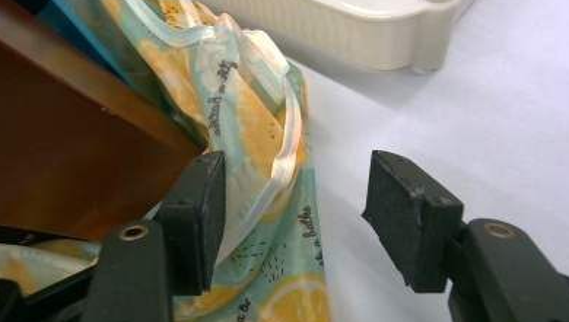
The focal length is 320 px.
depth reading for pixel (x=371, y=16) ... 13.4 cm
lens-to-pixel (x=107, y=238) distance ... 6.5 cm
closer to viewer pixel (x=438, y=89) vs pixel (x=50, y=61) ... Pixel (x=50, y=61)
